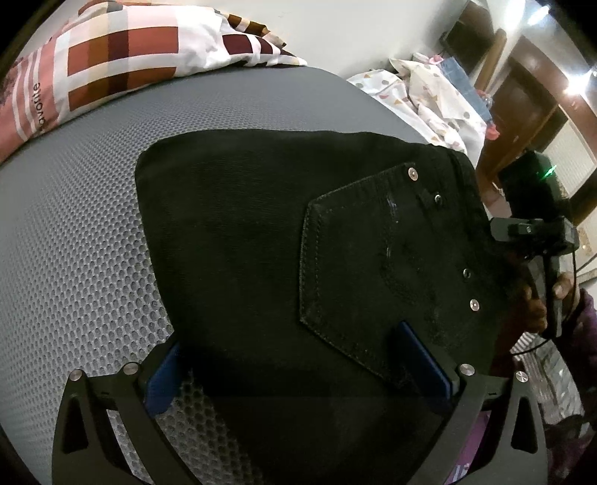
### Find the depth of point column 244, row 259.
3.8 inches.

### Compute the norm of the vector from the stitched back pocket near column 373, row 269 to point column 215, row 282.
3.0 inches.

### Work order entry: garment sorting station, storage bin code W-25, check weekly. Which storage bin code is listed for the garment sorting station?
The storage bin code is W-25.

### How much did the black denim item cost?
The photo can't tell me that.

### Which of point column 278, row 297 or point column 183, row 108 is the shorter distance from the camera?
Point column 278, row 297.

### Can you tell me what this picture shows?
A black denim-like piece with a stitched pocket and metal studs lies on a grey textured surface in front of an open gripper, with patterned fabrics and a person's hand holding a device in the background.

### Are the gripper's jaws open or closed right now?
The gripper's jaws are open.

### For this image, determine the depth of the stitched back pocket near column 373, row 269.
4.4 inches.

